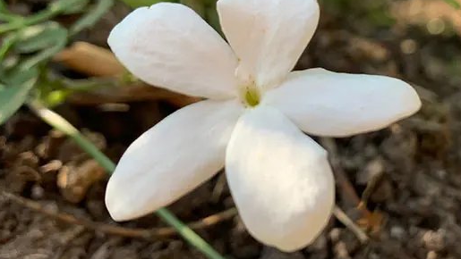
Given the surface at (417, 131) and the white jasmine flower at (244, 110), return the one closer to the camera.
The nearer one is the white jasmine flower at (244, 110).
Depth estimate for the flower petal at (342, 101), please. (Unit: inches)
5.2 inches from the camera.
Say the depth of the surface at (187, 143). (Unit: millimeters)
133 millimeters from the camera.
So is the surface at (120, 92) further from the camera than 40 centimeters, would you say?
Nope
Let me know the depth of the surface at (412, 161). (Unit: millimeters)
184 millimeters.
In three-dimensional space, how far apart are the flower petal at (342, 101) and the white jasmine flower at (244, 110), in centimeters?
Best guess: 1.3 centimeters.
